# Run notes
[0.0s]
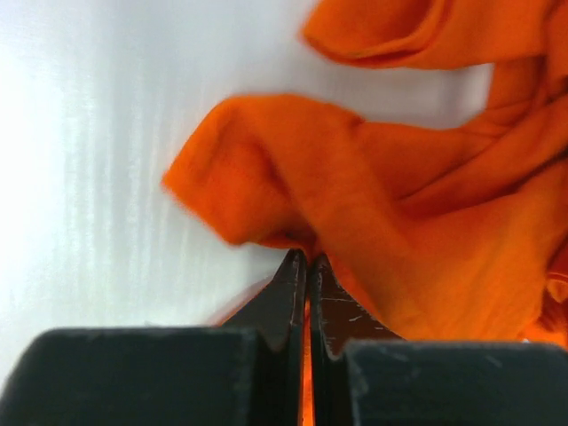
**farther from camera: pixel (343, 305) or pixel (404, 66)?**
pixel (404, 66)

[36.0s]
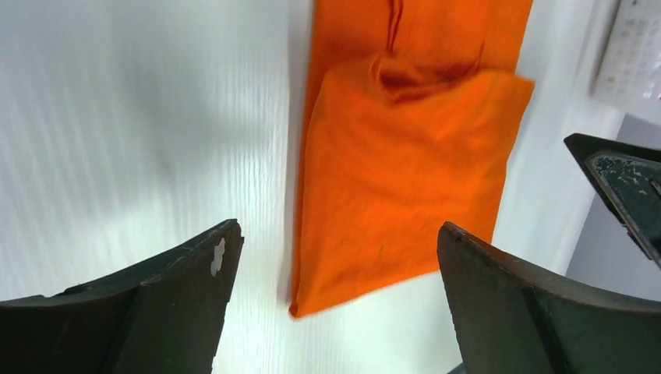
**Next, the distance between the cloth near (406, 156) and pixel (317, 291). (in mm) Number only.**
122

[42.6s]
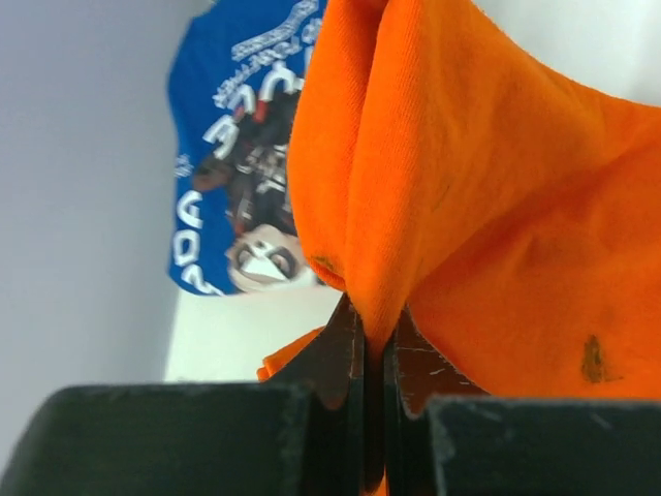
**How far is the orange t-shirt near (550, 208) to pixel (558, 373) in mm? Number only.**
75

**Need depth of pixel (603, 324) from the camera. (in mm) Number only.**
189

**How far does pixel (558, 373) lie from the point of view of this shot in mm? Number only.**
192

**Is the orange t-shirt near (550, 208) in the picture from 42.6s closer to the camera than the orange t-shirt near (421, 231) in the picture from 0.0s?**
No

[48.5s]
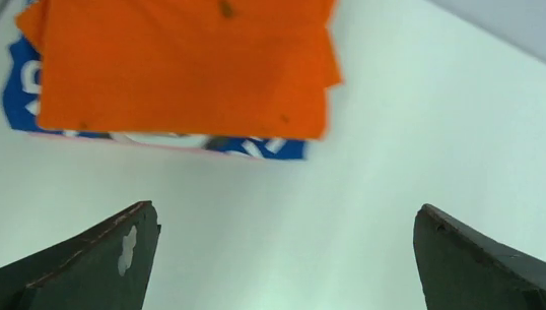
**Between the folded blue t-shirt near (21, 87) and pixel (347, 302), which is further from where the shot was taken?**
pixel (347, 302)

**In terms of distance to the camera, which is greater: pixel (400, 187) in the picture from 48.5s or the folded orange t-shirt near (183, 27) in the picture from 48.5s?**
pixel (400, 187) in the picture from 48.5s

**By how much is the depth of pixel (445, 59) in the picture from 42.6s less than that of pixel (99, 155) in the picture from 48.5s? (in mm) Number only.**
277

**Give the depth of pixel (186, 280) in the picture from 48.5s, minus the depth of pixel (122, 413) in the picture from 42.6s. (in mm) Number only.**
346

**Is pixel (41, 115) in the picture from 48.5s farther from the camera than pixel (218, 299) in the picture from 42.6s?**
No

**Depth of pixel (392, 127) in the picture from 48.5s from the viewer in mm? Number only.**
449

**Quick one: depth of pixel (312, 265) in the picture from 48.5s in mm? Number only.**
404

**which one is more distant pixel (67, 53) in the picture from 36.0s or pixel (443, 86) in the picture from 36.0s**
pixel (443, 86) in the picture from 36.0s

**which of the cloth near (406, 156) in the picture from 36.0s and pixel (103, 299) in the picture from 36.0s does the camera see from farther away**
cloth near (406, 156) in the picture from 36.0s

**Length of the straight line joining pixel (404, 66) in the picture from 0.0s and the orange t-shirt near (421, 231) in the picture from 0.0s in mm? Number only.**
58

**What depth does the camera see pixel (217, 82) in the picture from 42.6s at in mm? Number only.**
377

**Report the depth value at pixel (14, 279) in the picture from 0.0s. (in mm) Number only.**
126

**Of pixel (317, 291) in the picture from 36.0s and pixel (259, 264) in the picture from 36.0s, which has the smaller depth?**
pixel (259, 264) in the picture from 36.0s

